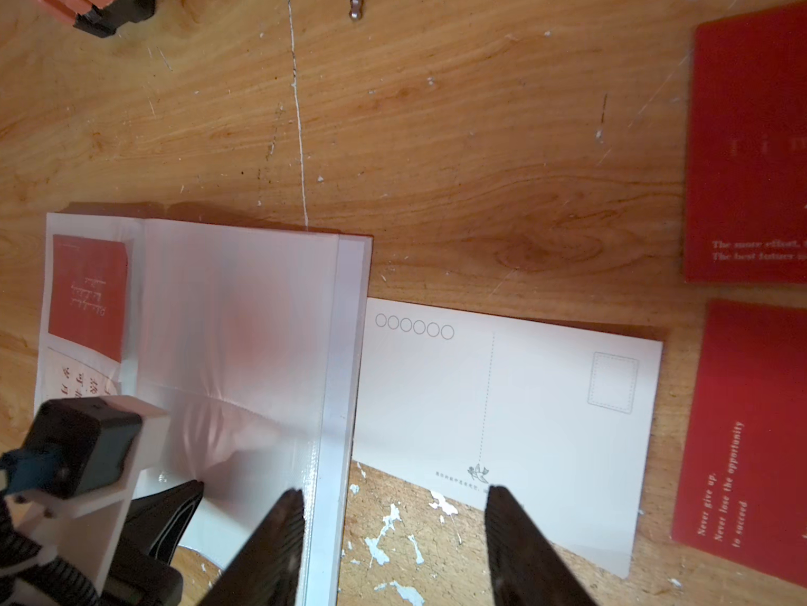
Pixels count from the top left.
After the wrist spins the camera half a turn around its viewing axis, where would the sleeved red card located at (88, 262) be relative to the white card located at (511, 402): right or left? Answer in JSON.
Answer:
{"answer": "right"}
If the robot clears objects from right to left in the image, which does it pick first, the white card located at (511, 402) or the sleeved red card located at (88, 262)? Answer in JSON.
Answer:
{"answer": "the white card"}
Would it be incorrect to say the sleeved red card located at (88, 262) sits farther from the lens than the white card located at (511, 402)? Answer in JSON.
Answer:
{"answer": "no"}
